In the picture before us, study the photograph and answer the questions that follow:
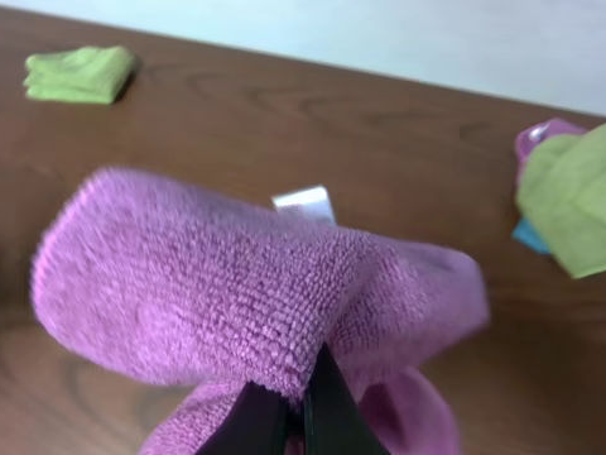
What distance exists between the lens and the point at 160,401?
16.42 inches

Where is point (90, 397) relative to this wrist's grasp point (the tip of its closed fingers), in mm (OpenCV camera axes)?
(-221, 144, 327)

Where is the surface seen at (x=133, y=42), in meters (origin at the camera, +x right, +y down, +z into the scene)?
(-0.320, -0.348, 0.758)

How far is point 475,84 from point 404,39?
0.133 m

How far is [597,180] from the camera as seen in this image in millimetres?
463

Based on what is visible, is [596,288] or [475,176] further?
[475,176]

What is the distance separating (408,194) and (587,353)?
259 millimetres

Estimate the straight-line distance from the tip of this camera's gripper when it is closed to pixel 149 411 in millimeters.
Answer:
385

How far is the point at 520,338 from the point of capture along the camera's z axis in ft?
1.425

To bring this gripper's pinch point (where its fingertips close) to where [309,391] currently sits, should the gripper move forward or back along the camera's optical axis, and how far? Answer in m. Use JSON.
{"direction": "back", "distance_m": 0.024}

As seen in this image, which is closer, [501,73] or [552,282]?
[552,282]

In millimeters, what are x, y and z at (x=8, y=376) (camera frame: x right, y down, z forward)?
(-324, 163, 439)

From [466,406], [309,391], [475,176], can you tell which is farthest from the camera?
[475,176]

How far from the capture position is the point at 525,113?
0.607 metres

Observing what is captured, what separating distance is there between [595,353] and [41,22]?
107.4 cm

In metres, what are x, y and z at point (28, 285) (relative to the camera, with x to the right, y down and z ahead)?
(-0.340, 0.071, 0.496)

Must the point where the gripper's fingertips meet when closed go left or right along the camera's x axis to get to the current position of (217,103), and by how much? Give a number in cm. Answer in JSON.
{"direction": "left", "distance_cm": 13.5}

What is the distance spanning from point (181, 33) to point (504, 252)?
67.8 cm

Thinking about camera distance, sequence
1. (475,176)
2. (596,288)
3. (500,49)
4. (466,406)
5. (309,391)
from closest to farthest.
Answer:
1. (309,391)
2. (466,406)
3. (596,288)
4. (475,176)
5. (500,49)

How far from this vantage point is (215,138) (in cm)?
61.3

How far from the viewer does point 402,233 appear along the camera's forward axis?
509 millimetres

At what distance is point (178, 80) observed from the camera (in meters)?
0.691

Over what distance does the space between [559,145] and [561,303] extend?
197 mm

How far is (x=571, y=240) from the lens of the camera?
18.21 inches

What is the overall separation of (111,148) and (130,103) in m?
0.102

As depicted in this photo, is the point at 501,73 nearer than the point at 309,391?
No

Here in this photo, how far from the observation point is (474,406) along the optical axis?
0.402 metres
